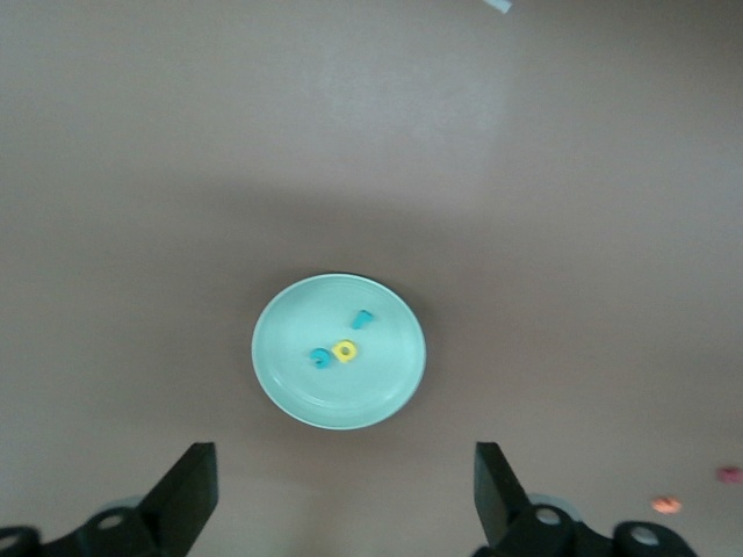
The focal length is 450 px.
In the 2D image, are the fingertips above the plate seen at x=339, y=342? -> no
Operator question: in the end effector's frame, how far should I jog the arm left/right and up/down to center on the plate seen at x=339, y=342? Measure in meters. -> 0.033 meters left, then 0.041 meters down
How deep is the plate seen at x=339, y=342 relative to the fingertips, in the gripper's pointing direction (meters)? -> 0.368 meters
